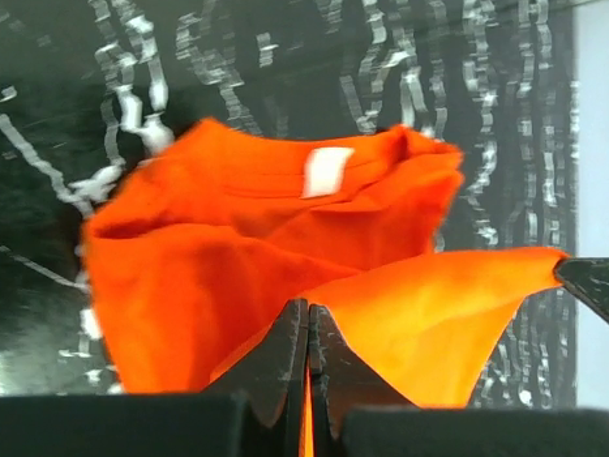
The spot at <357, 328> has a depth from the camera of 8 in.
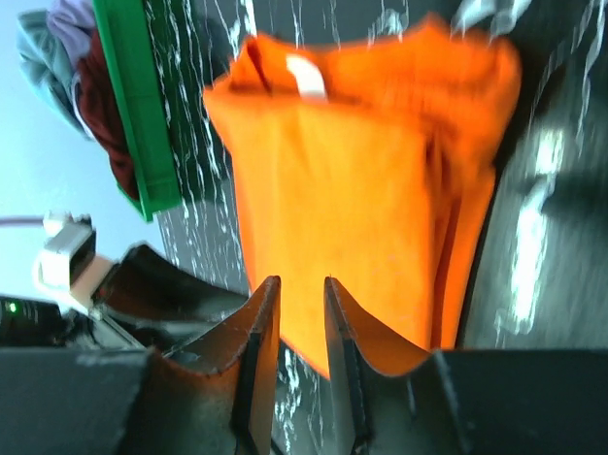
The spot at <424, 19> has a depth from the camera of 7 in.
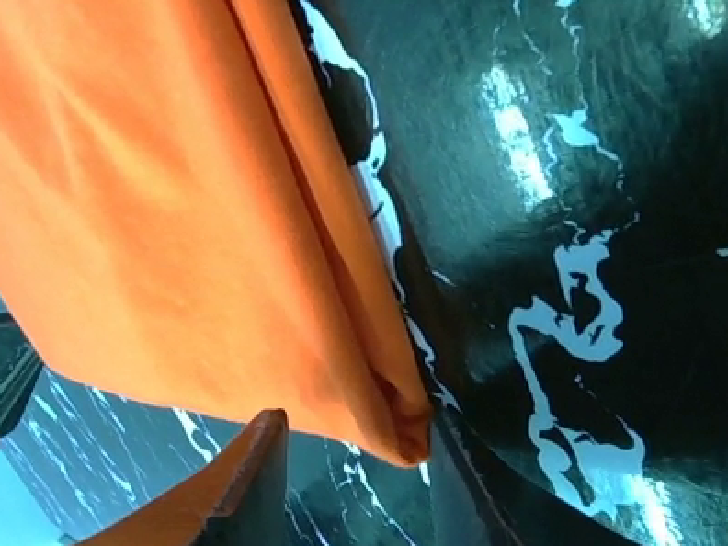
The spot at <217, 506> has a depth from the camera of 4 in.
